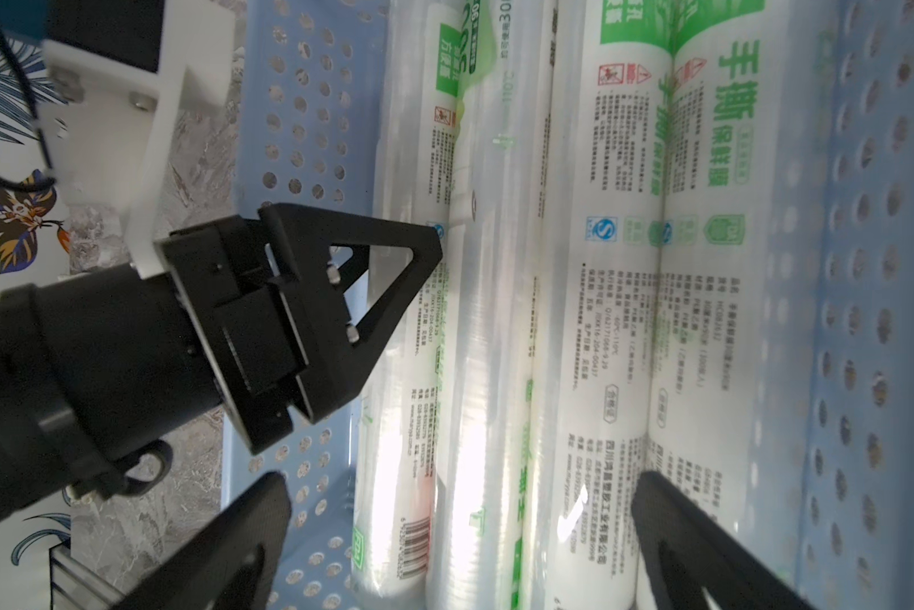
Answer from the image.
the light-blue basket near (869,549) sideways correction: Right by 10cm.
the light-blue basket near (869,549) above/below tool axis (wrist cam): Down by 1cm.
